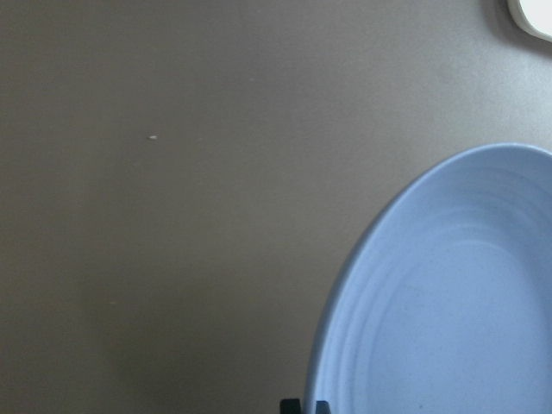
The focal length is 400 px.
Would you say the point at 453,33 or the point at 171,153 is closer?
the point at 171,153

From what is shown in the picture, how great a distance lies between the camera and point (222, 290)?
232mm

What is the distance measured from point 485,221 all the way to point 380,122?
0.366 ft

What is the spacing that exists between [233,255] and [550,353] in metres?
0.176

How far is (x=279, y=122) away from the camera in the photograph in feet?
0.798

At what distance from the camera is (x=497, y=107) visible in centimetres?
32.7

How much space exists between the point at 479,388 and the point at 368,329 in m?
0.070

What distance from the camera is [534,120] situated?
34.9 centimetres

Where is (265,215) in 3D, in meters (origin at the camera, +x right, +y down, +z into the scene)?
(-0.007, 0.004, 0.242)

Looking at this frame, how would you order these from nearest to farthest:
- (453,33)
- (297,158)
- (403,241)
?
(403,241) < (297,158) < (453,33)

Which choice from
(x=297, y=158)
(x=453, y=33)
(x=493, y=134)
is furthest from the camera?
(x=493, y=134)

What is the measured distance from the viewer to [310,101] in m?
0.252

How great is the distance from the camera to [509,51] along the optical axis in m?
0.331

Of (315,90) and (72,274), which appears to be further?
(315,90)

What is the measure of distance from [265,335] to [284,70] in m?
0.162

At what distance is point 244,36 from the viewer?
0.231 meters

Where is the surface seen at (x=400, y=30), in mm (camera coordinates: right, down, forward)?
(87, -125, 281)

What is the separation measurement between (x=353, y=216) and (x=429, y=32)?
0.149 meters

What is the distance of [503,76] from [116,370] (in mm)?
353

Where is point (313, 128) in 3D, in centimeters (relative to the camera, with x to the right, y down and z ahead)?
(2.3, -5.1, 25.4)

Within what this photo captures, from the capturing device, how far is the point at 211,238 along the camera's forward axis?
0.747 ft

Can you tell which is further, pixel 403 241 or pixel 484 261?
pixel 484 261

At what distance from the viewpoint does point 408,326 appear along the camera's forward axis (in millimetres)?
177
